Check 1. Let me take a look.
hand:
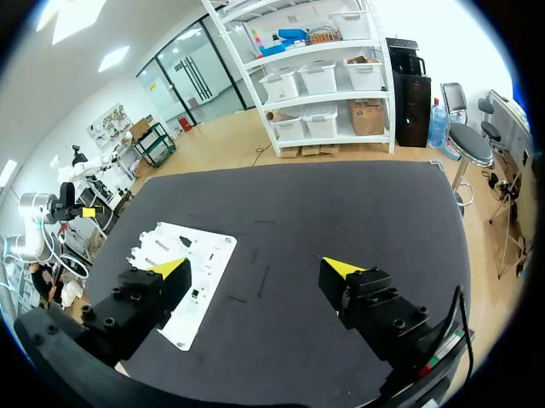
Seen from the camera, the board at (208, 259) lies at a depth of 315 millimetres.
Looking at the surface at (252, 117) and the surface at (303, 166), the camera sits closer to the surface at (303, 166).
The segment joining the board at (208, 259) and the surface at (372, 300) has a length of 301 millimetres.
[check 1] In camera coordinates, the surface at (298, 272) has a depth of 270 millimetres.
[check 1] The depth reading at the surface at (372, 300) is 63 millimetres.
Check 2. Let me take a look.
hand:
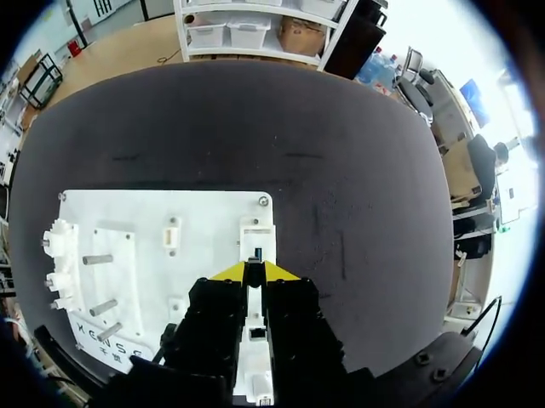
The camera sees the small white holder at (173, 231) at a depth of 143 millimetres.
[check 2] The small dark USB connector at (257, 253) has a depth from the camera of 139 millimetres.
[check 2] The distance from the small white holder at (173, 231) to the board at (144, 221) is 40 millimetres.
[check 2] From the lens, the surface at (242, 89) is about 211 millimetres away.
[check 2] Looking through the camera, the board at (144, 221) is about 151 millimetres away.
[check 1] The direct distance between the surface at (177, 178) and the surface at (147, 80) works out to 4118 millimetres.
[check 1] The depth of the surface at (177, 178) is 661 millimetres.
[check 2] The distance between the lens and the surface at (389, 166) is 223 millimetres.
